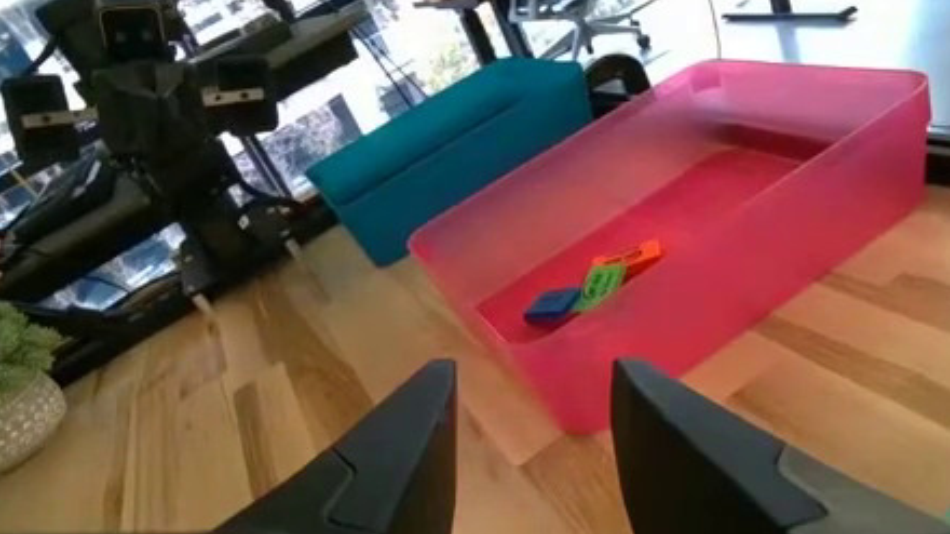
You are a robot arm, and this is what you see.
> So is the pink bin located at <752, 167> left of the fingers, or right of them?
Right, judging by the image.
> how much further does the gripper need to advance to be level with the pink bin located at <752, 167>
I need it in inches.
Looks like 15.0 in.
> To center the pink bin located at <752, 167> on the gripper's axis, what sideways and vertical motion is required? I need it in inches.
It's 7.1 in to the right and 1.9 in down.
